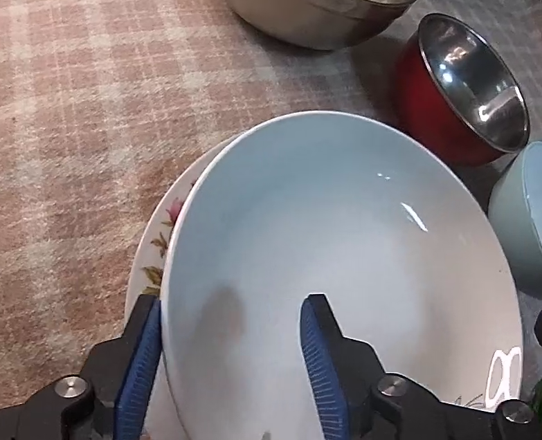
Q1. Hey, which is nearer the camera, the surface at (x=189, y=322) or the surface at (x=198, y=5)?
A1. The surface at (x=189, y=322).

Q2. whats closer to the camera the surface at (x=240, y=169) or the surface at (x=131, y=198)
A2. The surface at (x=240, y=169).

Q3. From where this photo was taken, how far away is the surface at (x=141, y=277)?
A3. 15 cm.

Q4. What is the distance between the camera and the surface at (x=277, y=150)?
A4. 17 cm.

